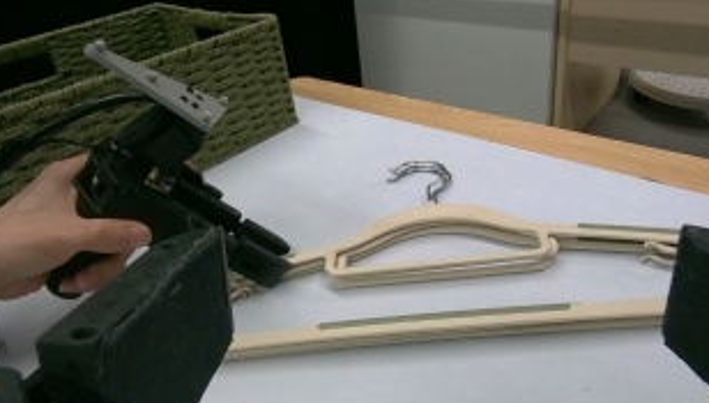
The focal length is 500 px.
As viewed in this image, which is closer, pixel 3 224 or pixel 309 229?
pixel 3 224

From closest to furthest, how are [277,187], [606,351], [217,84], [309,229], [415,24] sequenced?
[606,351] < [309,229] < [277,187] < [217,84] < [415,24]

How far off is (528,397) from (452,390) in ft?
0.131

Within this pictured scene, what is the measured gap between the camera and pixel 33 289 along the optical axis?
0.324 metres

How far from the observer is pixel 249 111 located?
0.549 m

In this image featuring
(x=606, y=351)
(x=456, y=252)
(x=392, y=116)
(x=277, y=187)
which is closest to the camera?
(x=606, y=351)

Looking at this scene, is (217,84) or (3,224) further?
(217,84)

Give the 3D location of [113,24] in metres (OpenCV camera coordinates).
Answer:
(-0.302, -0.224, 0.669)

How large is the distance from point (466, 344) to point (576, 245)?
0.118 meters

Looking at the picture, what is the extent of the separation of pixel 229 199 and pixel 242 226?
121 millimetres

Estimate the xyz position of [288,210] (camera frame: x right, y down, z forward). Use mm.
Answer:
(-56, 8, 442)

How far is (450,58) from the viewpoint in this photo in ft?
5.511

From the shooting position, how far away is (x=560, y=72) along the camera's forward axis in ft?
4.815

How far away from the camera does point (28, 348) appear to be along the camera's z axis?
0.349 metres

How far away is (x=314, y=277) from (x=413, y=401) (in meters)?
0.128

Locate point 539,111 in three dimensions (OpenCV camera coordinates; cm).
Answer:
(59.5, -28.9, 156.3)

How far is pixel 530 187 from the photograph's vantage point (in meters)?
0.413

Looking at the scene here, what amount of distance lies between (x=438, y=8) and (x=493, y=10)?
19.6cm

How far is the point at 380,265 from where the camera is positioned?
35.0cm

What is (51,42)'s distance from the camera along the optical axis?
2.062 ft

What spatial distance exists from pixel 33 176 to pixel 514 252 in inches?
14.90

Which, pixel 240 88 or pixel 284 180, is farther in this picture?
pixel 240 88

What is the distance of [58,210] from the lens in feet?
1.013
